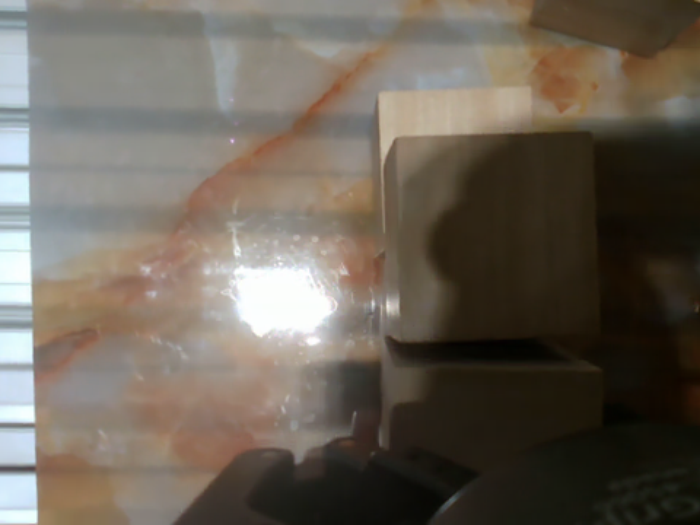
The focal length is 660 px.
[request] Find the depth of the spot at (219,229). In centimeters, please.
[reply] 30.6cm
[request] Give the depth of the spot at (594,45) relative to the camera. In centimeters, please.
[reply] 30.9cm
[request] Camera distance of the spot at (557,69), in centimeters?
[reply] 30.8cm
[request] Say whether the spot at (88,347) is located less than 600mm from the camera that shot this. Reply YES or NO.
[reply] YES
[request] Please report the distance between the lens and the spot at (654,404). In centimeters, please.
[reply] 30.3cm
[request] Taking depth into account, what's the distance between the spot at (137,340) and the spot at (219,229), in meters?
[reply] 0.062m
